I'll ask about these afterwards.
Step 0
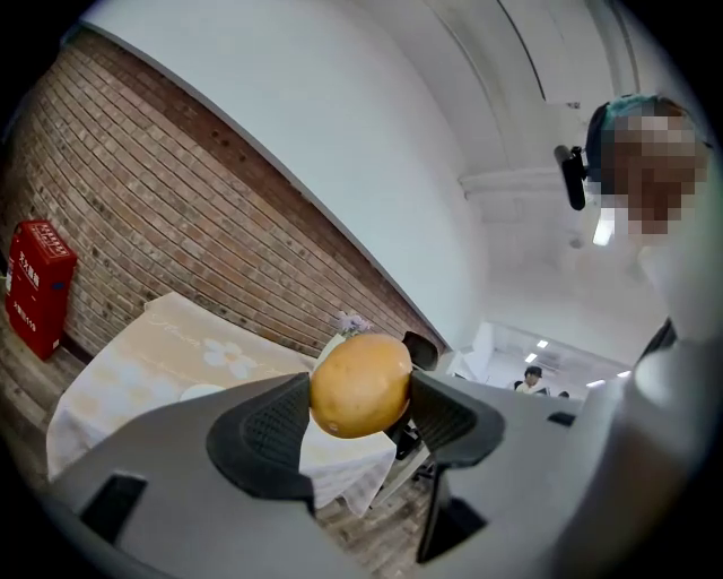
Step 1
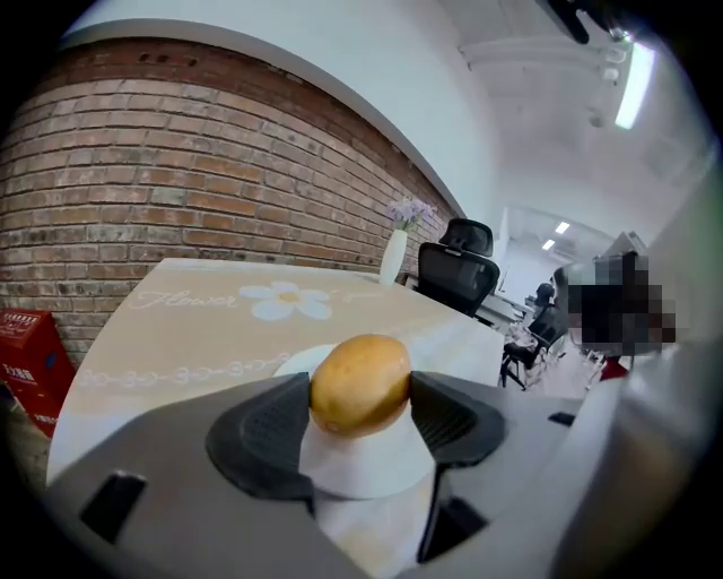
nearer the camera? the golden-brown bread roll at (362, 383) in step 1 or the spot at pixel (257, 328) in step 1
That's the golden-brown bread roll at (362, 383) in step 1.
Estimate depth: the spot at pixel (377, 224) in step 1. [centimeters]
Roughly 93.0cm.
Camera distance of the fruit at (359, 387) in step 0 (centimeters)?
That's 8.2cm.
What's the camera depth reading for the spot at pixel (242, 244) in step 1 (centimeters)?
About 52.8cm.
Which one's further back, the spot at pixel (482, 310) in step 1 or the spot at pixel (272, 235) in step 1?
The spot at pixel (482, 310) in step 1, it's more distant.
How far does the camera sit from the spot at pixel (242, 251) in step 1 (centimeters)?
I'd say 53.6cm.
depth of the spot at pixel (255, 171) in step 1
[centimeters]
45.7cm or so.
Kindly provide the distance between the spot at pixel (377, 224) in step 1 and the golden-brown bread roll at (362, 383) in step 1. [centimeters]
95.2cm
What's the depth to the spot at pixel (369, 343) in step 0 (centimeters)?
About 9.9cm.
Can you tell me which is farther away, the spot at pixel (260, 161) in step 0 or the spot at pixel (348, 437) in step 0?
It's the spot at pixel (260, 161) in step 0.
